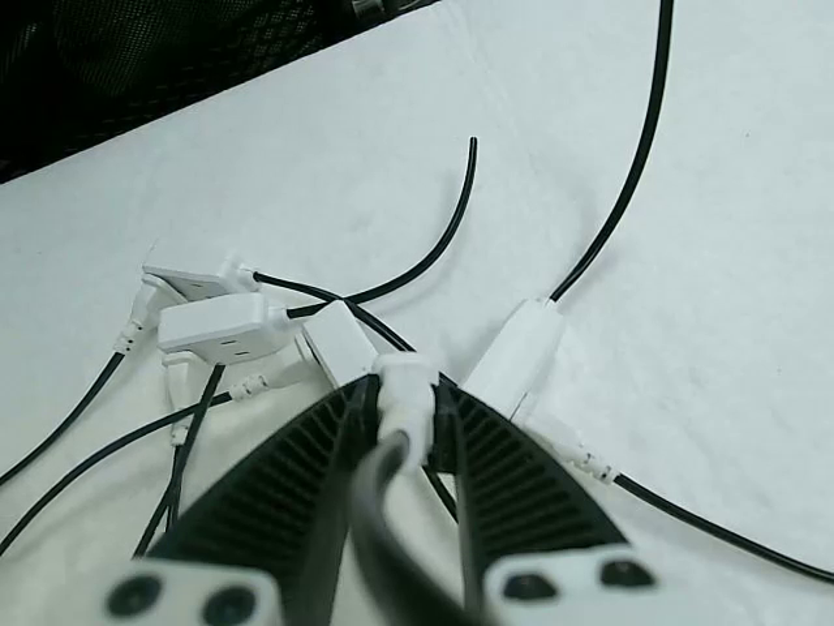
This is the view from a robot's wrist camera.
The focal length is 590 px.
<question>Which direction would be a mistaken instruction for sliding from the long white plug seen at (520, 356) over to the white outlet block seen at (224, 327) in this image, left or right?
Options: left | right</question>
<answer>right</answer>
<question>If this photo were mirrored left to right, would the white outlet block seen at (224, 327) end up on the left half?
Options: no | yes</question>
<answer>no</answer>
